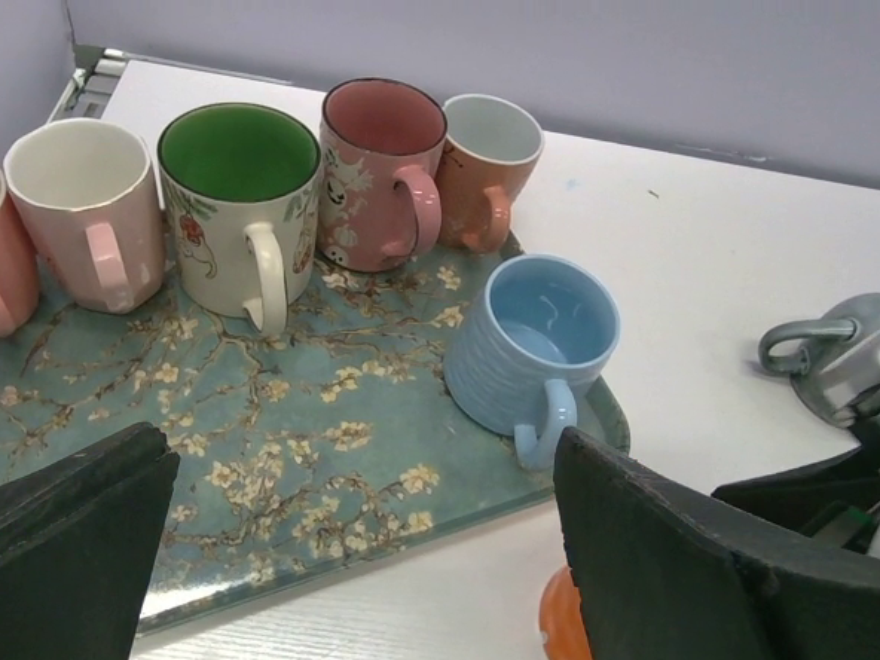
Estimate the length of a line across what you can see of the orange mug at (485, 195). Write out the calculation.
Actual span ≈ 11.9 cm
Opposite edges: (480, 252), (496, 97)
Span in pixels = √((496 − 480)² + (252 − 97)²) = 156 px
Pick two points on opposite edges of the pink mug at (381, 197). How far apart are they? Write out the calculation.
Actual span ≈ 13.6 cm
Opposite edges: (380, 271), (385, 80)
Span in pixels = √((385 − 380)² + (271 − 80)²) = 191 px
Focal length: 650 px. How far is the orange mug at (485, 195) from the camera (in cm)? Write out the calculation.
Depth = focal length × actual span / span in pixels = 650 × 11.9 / 156 = 49.6 cm
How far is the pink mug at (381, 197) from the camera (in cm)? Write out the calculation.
Depth = focal length × actual span / span in pixels = 650 × 13.6 / 191 = 46.3 cm
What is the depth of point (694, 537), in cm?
8.2
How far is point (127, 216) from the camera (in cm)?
37.5
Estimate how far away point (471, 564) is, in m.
0.40
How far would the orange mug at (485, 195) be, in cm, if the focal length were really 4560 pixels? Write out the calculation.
Depth = focal length × actual span / span in pixels = 4560 × 11.9 / 156 = 347.8 cm
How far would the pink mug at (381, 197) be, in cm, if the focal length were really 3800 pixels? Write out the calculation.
Depth = focal length × actual span / span in pixels = 3800 × 13.6 / 191 = 270.6 cm
